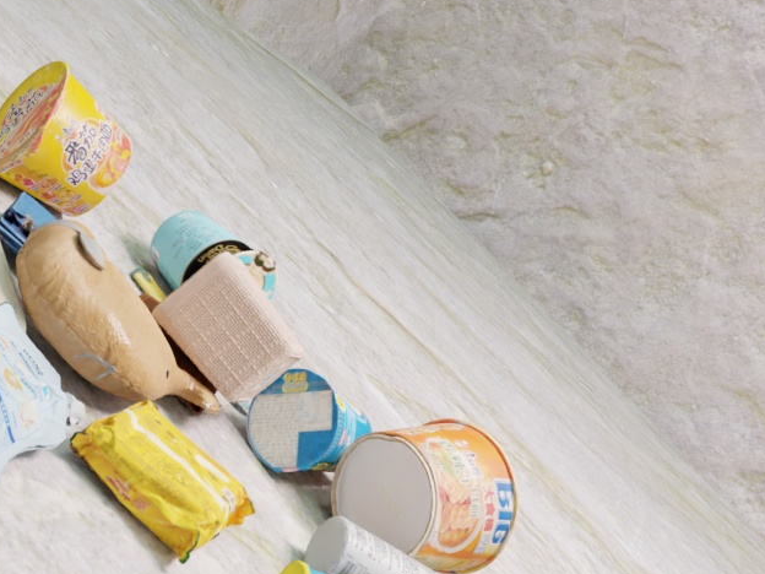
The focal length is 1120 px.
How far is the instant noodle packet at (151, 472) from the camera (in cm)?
85.7
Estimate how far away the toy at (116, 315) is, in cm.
94.9
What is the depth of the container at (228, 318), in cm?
103.0
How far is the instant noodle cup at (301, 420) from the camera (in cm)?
108.6
